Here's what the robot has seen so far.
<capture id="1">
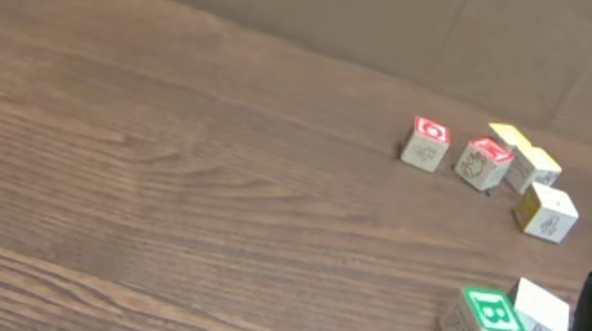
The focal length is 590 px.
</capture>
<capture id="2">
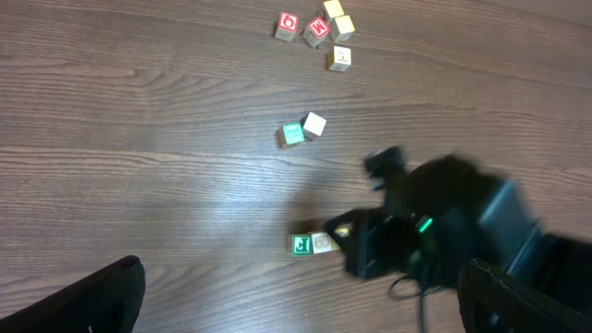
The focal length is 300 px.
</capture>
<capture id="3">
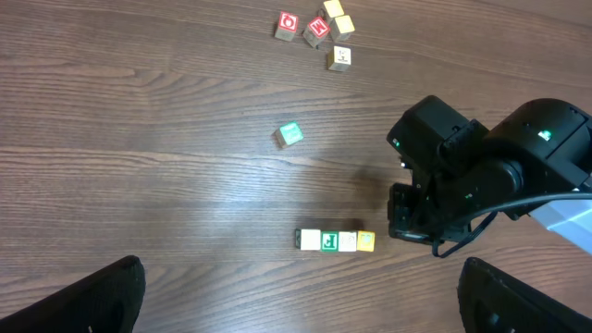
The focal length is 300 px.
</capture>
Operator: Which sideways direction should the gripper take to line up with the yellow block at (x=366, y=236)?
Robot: Right.
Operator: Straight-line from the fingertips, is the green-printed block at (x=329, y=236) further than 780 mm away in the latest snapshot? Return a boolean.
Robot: False
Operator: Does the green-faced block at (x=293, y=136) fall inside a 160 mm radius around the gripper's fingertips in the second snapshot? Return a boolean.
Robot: False
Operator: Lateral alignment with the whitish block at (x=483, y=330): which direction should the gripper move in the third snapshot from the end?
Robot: Right.
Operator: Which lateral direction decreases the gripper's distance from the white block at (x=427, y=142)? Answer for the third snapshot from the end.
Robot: Right.
